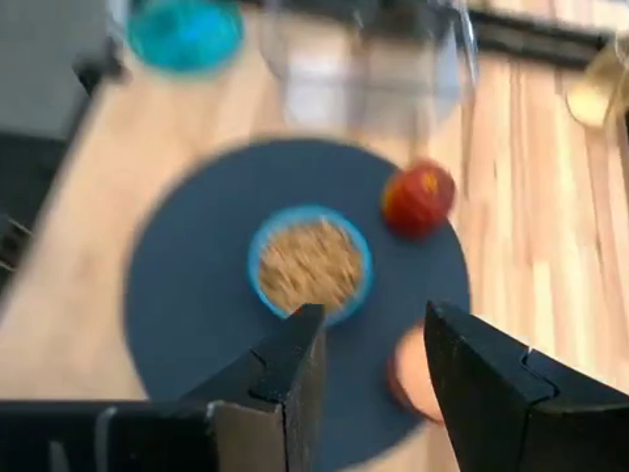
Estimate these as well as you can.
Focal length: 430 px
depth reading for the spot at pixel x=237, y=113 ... 55.5 cm
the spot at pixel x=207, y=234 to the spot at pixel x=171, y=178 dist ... 8.5 cm
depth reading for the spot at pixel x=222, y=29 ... 60.4 cm
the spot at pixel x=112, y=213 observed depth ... 49.2 cm
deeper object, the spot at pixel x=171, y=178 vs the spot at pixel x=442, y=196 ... the spot at pixel x=171, y=178
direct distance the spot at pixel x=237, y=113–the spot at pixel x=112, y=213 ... 19.6 cm
